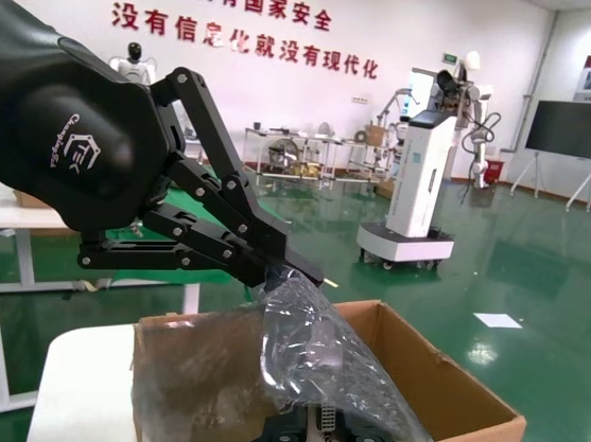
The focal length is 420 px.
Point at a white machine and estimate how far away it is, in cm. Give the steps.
Pixel: (402, 239)
Opposite edges: (405, 261), (407, 130)
Size in pixels = √((407 - 405)² + (261 - 130)²) = 131 px
Actual size ≈ 96.0 cm
Depth = focal length · actual size / size in pixels = 420 · 96.0 / 131 = 307.8 cm
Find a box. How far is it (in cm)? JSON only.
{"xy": [457, 410], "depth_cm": 43.4}
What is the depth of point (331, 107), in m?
5.783
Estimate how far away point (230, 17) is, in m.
5.066
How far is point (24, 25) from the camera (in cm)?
18.0
